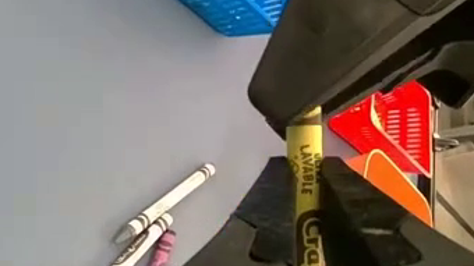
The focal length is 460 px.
Are the gripper fingertips closer than 3 centimeters to the yellow crayon at (307, 238)? yes
